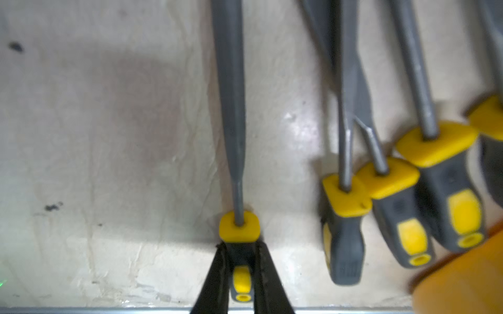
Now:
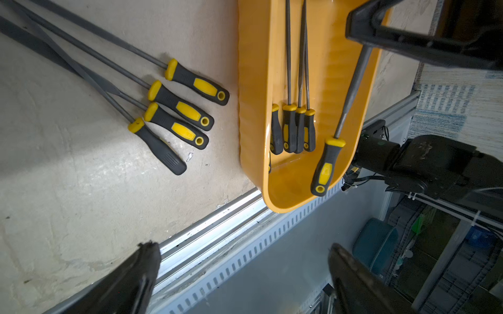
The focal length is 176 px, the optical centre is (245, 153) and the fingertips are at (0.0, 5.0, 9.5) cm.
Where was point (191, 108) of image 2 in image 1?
[475, 210]
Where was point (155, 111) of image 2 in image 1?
[403, 188]
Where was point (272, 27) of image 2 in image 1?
out of view
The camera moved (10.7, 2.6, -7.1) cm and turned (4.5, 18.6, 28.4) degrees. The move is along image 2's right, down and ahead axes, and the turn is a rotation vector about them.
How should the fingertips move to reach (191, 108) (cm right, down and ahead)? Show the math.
Same point in image 1: (475, 210)
Lens distortion: small
Without the rotation = (475, 210) rotated by (-4.5, -18.6, -28.4) degrees = (367, 133)
Shift in x = 367 - 191 = 176 px
Pixels from centre = 367 - 245 = 122 px
Depth = (focal length × move right - pixels from centre × move ahead) / shift = (176 × 10.7 - 122 × (-7.1)) / 176 = (1883.2 - (-866.2)) / 176 = 2749.4 / 176 = 15.6 cm
Right of the camera ≈ -4.8 cm
Down from the camera ≈ -3.7 cm
From the fingertips = (right, down, depth) - fingertips = (-4.8, -3.7, 15.6) - (0.0, 5.0, 9.5) = (-4.8, -8.7, 6.1) cm
If I closed now, would that point be between the fingertips? no
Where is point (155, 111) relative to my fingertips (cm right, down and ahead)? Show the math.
Same point in image 1: (403, 188)
Lens distortion: small
Without the rotation = (403, 188) rotated by (-4.5, -18.6, -28.4) degrees = (324, 141)
Shift in x = 324 - 155 = 169 px
Pixels from centre = 324 - 245 = 79 px
Depth = (focal length × move right - pixels from centre × move ahead) / shift = (176 × 10.7 - 79 × (-7.1)) / 169 = (1883.2 - (-560.9)) / 169 = 2444.1 / 169 = 14.5 cm
Right of the camera ≈ -7.4 cm
Down from the camera ≈ -3.2 cm
From the fingertips = (right, down, depth) - fingertips = (-7.4, -3.2, 14.5) - (0.0, 5.0, 9.5) = (-7.4, -8.2, 5.0) cm
If I closed now, would that point be between the fingertips? no
